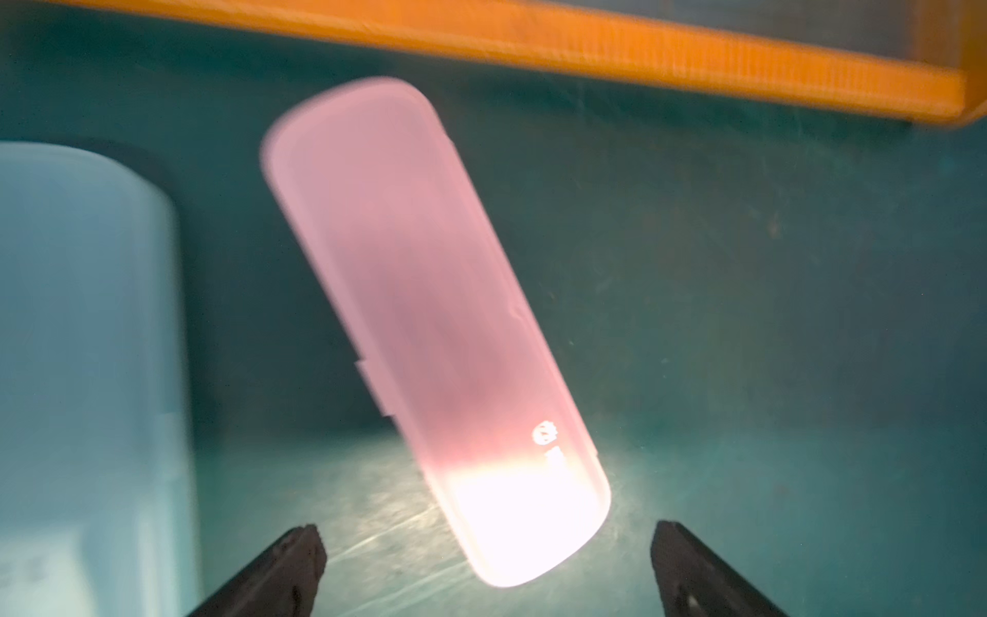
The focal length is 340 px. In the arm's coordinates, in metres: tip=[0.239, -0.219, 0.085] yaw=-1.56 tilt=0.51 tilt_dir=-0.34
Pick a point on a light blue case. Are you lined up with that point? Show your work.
Light blue case: pixel (97, 485)
Spot straight below the gripper: (461, 450)
Offset right in the image ≈ -0.145 m
Offset up in the image ≈ -0.005 m
Image right, in the arm's axes = (cos(yaw), sin(yaw)) = (cos(-1.56), sin(-1.56)) = (0.011, -1.000)
Image up, in the arm's axes = (-sin(yaw), cos(yaw)) = (1.000, 0.011)
Move = offset right * image right + offset up * image up = -0.145 * (0.011, -1.000) + (-0.005) * (1.000, 0.011) = (-0.007, 0.145) m
Target = tip + move = (0.239, -0.219) + (-0.007, 0.145) = (0.232, -0.074) m
Distance to move = sqrt((-0.007)^2 + 0.145^2) = 0.145 m
Lined up (within 0.02 m)? 0.145 >= 0.02, so no
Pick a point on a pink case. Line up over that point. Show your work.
Pink case: pixel (368, 181)
Spot straight below the gripper: (461, 450)
Offset right in the image ≈ -0.040 m
Offset up in the image ≈ 0.110 m
Image right, in the arm's axes = (cos(yaw), sin(yaw)) = (cos(-1.56), sin(-1.56)) = (0.011, -1.000)
Image up, in the arm's axes = (-sin(yaw), cos(yaw)) = (1.000, 0.011)
Move = offset right * image right + offset up * image up = -0.040 * (0.011, -1.000) + 0.110 * (1.000, 0.011) = (0.110, 0.041) m
Target = tip + move = (0.239, -0.219) + (0.110, 0.041) = (0.349, -0.178) m
Distance to move = sqrt(0.110^2 + 0.041^2) = 0.117 m
Already lined up (within 0.02 m)? 0.117 >= 0.02, so no
